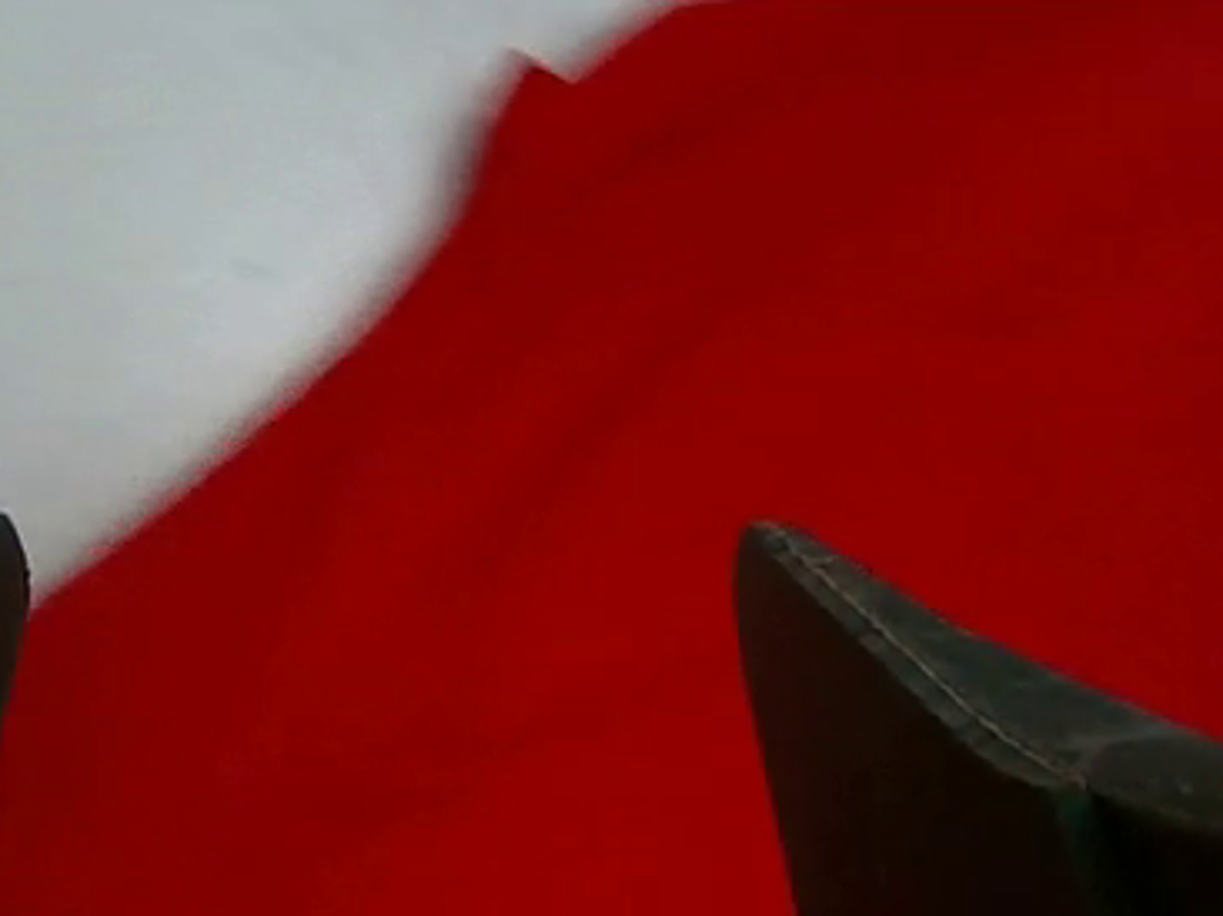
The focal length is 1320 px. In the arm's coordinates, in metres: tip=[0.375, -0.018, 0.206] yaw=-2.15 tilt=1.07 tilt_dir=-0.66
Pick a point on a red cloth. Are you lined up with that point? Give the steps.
Red cloth: pixel (1080, 292)
Spot straight below the gripper: (296, 602)
Gap right in the picture ≈ 0.220 m
Gap up in the picture ≈ 0.088 m
Picture right, in the arm's axes = (cos(yaw), sin(yaw)) = (cos(-2.15), sin(-2.15)) = (-0.547, -0.837)
Picture up, in the arm's axes = (-sin(yaw), cos(yaw)) = (0.837, -0.547)
Move = gap right × picture right + gap up × picture up = 0.220 × (-0.547, -0.837) + 0.088 × (0.837, -0.547) = (-0.047, -0.232) m
New position = tip + move = (0.375, -0.018) + (-0.047, -0.232) = (0.328, -0.250) m
Distance to move = √((-0.047)² + (-0.232)²) = 0.237 m
Lined up (within 0.02 m)? 0.237 ≥ 0.02, so no
